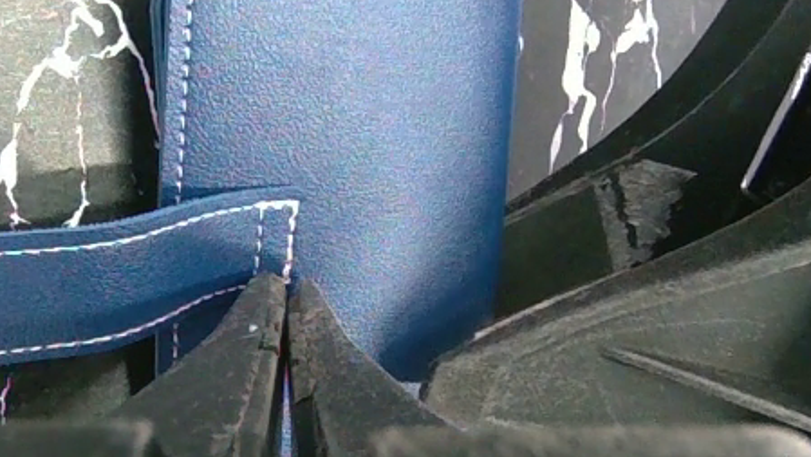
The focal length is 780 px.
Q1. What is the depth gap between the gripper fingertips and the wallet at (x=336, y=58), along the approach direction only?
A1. For the fingertips to be even with the wallet at (x=336, y=58), the arm must advance 2.6 cm.

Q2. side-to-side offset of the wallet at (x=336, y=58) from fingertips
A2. In the left-right direction, the wallet at (x=336, y=58) is displaced from the claw by 1.0 cm right.

